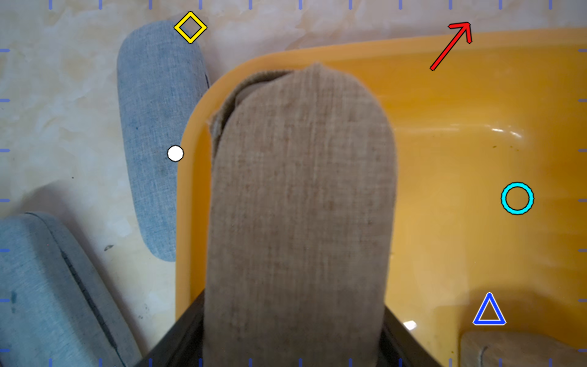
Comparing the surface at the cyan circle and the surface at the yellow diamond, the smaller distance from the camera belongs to the surface at the cyan circle.
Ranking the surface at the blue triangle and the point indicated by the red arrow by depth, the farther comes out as the point indicated by the red arrow.
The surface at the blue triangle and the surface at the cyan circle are eight centimetres apart.
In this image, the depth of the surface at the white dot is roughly thirteen centimetres.
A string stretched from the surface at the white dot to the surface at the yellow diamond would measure twelve centimetres.
